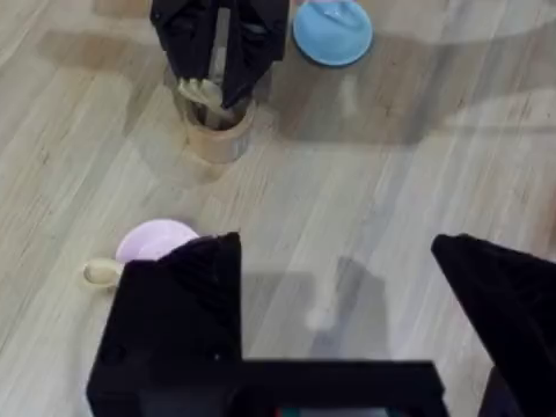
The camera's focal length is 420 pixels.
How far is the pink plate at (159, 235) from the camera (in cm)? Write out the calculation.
Physical size ~ 6.2 cm
Edge pixels: (116, 258), (183, 224)
Size in pixels = sqrt((183 - 116)**2 + (258 - 224)**2) = 75 px
Distance from the camera = focal length * physical size / size in pixels = 420 * 6.2 / 75 = 34.7 cm
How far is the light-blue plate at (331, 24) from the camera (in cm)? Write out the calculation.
Physical size ~ 7.9 cm
Edge pixels: (293, 33), (372, 33)
Size in pixels = 372 - 293 = 79 px
Distance from the camera = focal length * physical size / size in pixels = 420 * 7.9 / 79 = 42.0 cm
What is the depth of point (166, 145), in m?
0.39
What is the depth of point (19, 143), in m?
0.38
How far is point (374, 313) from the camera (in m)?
0.37
